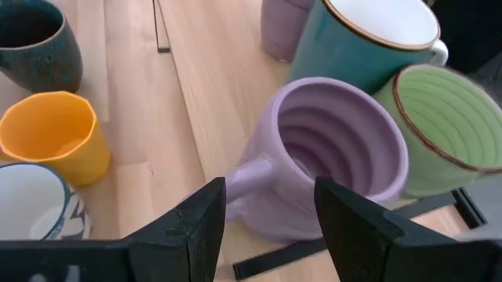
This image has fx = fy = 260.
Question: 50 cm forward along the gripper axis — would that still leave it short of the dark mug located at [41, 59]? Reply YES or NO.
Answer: NO

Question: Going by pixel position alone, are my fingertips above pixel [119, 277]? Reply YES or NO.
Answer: YES.

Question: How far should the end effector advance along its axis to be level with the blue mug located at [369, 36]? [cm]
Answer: 8.1 cm from the fingertips.

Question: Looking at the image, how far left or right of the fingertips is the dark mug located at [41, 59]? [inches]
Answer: About 10.5 in left, I think.

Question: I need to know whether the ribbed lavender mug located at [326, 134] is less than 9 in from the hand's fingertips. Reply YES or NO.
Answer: YES

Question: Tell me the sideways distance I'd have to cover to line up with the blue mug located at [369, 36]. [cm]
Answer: My estimate is 6.6 cm right.

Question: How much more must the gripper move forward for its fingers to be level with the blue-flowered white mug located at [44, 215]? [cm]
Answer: Estimated 9.8 cm.

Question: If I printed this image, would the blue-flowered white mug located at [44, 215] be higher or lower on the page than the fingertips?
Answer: In the image, the blue-flowered white mug located at [44, 215] appears lower than the fingertips.

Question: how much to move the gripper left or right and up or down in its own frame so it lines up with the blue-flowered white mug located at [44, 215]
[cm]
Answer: It's 19.9 cm left and 8.8 cm down.

